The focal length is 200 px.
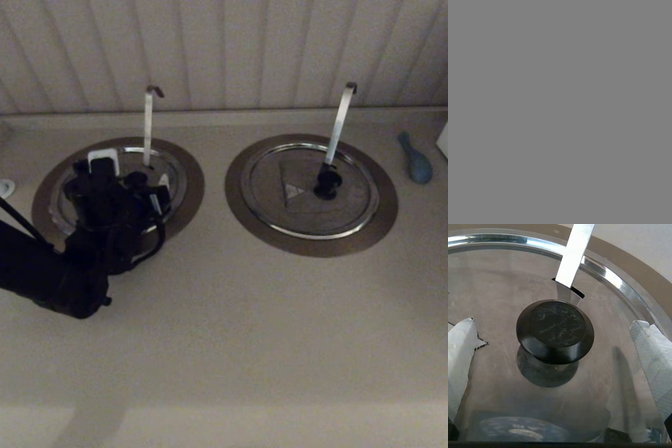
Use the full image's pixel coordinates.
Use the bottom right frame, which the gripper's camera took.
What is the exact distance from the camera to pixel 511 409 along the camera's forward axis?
0.378 ft

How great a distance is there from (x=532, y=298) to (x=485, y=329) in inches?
1.83

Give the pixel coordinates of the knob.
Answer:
(555,328)

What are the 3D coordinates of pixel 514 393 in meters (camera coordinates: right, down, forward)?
(-0.028, 0.034, 0.119)

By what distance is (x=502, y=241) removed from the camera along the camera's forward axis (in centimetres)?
18.9

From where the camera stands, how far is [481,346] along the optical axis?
0.440 feet

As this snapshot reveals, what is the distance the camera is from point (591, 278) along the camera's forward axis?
0.19m

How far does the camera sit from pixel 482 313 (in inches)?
5.84

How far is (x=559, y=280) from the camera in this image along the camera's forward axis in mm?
178

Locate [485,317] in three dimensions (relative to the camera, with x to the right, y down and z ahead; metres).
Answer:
(-0.056, -0.014, 0.147)

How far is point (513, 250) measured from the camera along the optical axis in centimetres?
18.9

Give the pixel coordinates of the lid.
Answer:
(499, 292)

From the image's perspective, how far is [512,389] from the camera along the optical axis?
12.0 cm

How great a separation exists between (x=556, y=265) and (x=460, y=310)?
98mm

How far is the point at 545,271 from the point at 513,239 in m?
0.05
